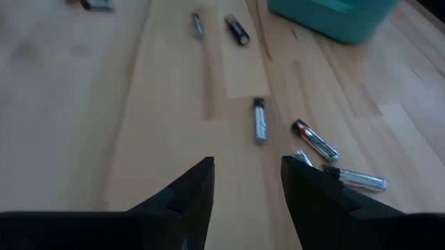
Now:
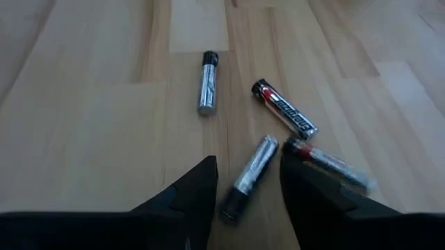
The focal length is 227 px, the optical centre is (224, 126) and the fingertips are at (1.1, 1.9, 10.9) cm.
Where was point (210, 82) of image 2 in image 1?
[262, 121]
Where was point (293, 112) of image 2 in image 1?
[323, 143]
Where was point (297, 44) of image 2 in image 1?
[320, 90]
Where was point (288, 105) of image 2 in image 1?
[319, 138]
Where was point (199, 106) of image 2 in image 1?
[256, 138]
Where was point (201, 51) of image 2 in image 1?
[250, 96]
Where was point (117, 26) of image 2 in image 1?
[186, 76]
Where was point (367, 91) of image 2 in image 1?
[373, 126]
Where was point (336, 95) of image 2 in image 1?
[351, 129]
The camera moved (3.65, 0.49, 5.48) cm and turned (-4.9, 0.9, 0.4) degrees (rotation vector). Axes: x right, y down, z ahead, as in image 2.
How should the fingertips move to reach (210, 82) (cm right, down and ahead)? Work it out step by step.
Same point in image 1: (262, 121)
Lens distortion: small
With the camera's turn undone = (262, 121) rotated by (4.9, -0.9, -0.4) degrees = (258, 101)
Shift in x = 258 − 210 = 48 px
Pixels from centre = 258 − 224 = 34 px
Depth = (focal length × move right − pixels from centre × move ahead) ÷ shift = (227 × 3.65 − 34 × 5.48) ÷ 48 = (828.55 − 186.32) ÷ 48 = 642.23 ÷ 48 = 13.4 cm
Right of the camera = (x − centre x) × depth ÷ focal length = (210 − 224) × 13.4 ÷ 227 = -0.8 cm
Down from the camera = (y − centre y) × depth ÷ focal length = (82 − 126) × 13.4 ÷ 227 = -2.6 cm
From the fingertips = (right, down, depth) − fingertips = (-0.8, -2.6, 13.4) − (1.1, 1.9, 10.9) = (-1.9, -4.5, 2.5) cm
Between the fingers? no
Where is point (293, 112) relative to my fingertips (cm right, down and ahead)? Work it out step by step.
Same point in image 1: (323, 143)
Lens distortion: small
With the camera's turn undone = (323, 143) rotated by (4.9, -0.9, -0.4) degrees = (319, 123)
Shift in x = 319 − 293 = 26 px
Pixels from centre = 319 − 224 = 95 px
Depth = (focal length × move right − pixels from centre × move ahead) ÷ shift = (227 × 3.65 − 95 × 5.48) ÷ 26 = (828.55 − 520.6) ÷ 26 = 307.95 ÷ 26 = 11.8 cm
Right of the camera = (x − centre x) × depth ÷ focal length = (293 − 224) × 11.8 ÷ 227 = 3.6 cm
Down from the camera = (y − centre y) × depth ÷ focal length = (112 − 126) × 11.8 ÷ 227 = -0.7 cm
From the fingertips = (right, down, depth) − fingertips = (3.6, -0.7, 11.8) − (1.1, 1.9, 10.9) = (2.5, -2.6, 0.9) cm
Between the fingers? no
